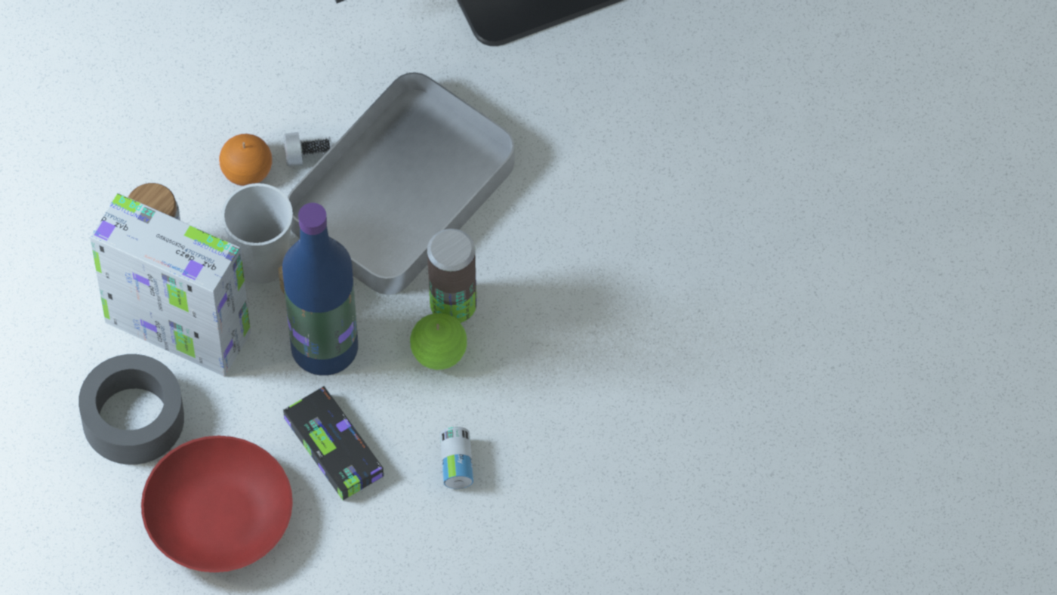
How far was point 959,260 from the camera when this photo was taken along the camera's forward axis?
212.04 inches

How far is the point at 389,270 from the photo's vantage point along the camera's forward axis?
5.380m

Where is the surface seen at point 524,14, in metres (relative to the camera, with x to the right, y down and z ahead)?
(-0.005, -0.329, 5.531)

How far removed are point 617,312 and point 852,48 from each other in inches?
17.42

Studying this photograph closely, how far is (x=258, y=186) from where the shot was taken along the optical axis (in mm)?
5309

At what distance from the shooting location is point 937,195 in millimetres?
5426

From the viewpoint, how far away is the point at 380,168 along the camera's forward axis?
5442 mm

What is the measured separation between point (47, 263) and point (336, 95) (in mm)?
391

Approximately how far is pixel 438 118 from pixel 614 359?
0.369m

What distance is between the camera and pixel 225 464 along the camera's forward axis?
17.243 ft

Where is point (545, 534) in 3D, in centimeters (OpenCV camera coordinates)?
(1.9, 26.1, 522.6)

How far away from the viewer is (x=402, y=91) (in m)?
5.488

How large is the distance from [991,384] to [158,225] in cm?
94.5

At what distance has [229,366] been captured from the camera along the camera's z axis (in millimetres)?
5320

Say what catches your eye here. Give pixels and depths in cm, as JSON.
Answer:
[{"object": "bolt", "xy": [300, 147], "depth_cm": 541.8}]
